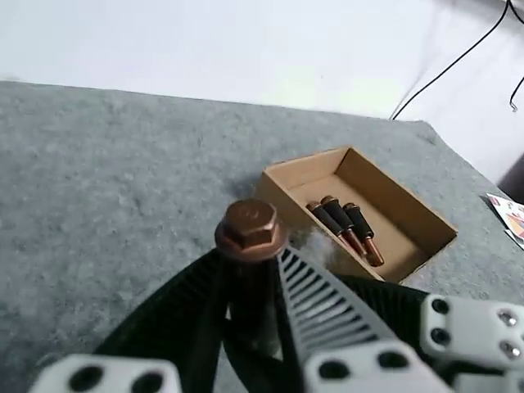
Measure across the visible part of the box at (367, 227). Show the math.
True size ≈ 18.3 cm
Opposite edges: (282, 162), (418, 267)
Size in the image = √((418 - 282)² + (267 - 162)²) = 172 px
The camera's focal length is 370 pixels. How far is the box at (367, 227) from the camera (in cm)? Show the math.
Depth = focal length · true size / size in the image = 370 · 18.3 / 172 = 39.4 cm
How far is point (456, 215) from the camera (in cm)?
50.1
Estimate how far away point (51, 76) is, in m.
0.399
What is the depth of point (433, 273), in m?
0.387
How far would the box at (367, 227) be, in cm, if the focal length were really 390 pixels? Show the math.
Depth = focal length · true size / size in the image = 390 · 18.3 / 172 = 41.5 cm
